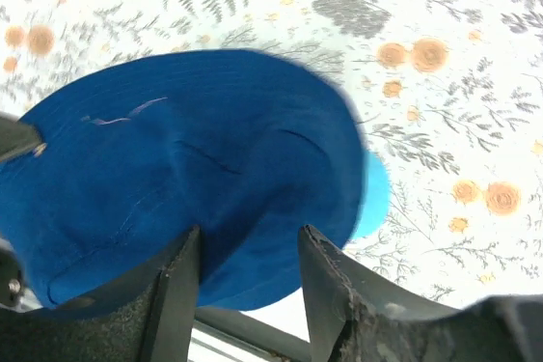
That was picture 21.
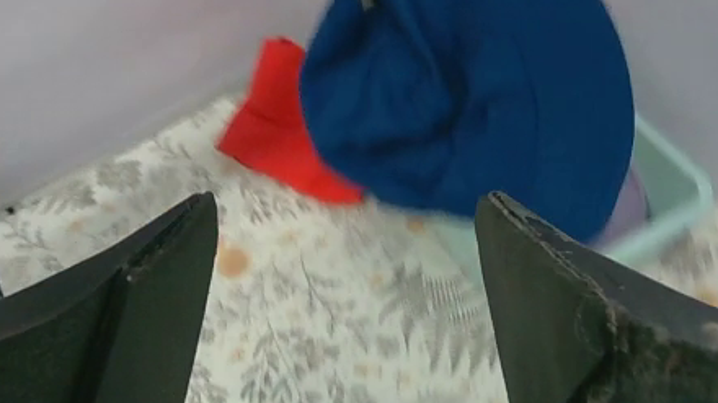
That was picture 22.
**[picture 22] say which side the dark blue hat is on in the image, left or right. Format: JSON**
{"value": "right"}

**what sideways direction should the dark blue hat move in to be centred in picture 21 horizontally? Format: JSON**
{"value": "right"}

